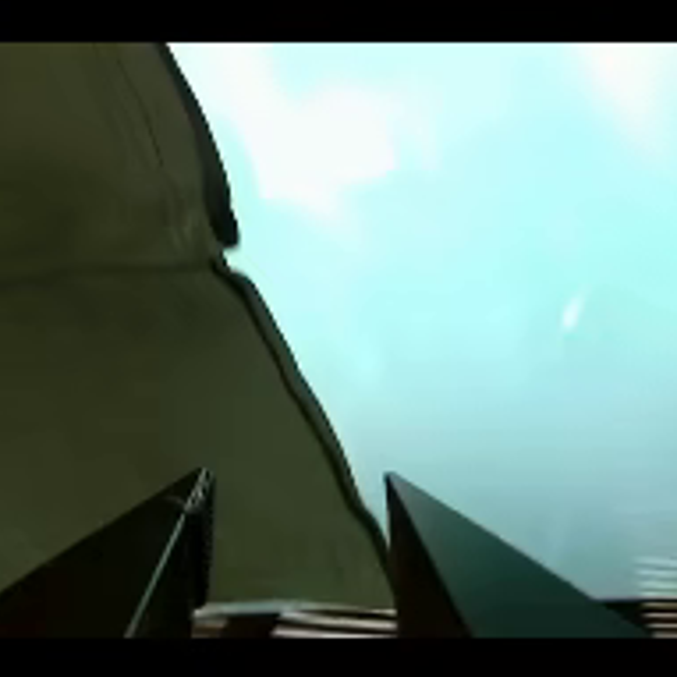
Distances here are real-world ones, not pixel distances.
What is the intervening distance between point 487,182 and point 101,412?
0.614ft

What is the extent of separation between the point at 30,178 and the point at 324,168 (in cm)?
11.2

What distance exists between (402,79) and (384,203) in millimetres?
42

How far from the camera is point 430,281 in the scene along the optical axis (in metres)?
0.302

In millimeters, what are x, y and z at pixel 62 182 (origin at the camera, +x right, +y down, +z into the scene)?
(-104, -59, 304)

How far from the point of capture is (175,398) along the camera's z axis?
0.341 m

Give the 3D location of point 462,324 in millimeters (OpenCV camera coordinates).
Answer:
(46, -5, 307)

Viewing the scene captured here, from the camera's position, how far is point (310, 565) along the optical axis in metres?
0.369

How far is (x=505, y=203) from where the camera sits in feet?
0.933

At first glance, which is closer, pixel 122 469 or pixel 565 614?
pixel 565 614

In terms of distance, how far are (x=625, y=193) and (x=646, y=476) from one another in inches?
4.32

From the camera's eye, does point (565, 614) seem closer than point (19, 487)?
Yes

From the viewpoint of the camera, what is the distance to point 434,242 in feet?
0.970

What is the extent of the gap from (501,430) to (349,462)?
6.5 cm

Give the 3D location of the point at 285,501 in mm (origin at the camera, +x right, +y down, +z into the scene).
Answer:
(-23, 72, 354)

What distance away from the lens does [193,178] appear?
30.2 centimetres

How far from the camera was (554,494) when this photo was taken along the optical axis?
1.066 ft

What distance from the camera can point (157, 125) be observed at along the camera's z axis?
0.293m

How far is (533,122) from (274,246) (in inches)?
3.93

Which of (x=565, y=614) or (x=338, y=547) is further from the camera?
(x=338, y=547)

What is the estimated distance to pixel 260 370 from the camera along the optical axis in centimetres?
33.2
